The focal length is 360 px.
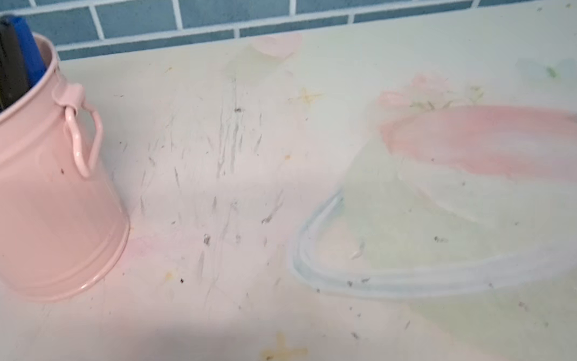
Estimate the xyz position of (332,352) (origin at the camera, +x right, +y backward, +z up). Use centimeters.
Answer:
(2.2, -19.0, -8.4)

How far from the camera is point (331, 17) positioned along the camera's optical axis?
41.7 cm

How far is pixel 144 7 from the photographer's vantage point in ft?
1.202

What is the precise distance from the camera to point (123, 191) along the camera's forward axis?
25.5 cm

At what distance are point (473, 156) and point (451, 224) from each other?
0.064 m

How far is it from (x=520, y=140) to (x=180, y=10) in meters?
0.314

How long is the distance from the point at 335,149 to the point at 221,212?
0.330 feet

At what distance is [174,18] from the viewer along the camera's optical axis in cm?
38.0

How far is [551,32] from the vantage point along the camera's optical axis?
1.322 feet

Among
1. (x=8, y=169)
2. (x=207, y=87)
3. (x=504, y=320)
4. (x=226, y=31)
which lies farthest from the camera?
(x=226, y=31)

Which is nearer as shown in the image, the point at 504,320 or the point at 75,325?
the point at 75,325

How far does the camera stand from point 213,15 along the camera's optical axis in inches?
15.21

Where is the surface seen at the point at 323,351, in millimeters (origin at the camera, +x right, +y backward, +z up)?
(17, -190, -84)

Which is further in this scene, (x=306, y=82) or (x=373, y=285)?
(x=306, y=82)

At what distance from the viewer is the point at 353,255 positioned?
230 mm

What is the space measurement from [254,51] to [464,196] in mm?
238

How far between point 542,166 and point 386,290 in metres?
0.146

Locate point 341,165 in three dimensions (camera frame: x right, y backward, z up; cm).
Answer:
(3.5, -28.1, 0.9)

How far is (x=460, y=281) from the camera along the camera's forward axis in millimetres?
223

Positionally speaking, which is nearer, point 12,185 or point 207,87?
point 12,185

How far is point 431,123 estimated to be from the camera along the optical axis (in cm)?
31.3

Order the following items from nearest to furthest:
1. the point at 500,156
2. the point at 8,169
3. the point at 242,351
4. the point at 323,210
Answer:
the point at 8,169
the point at 242,351
the point at 323,210
the point at 500,156

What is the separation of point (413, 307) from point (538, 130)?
177 mm
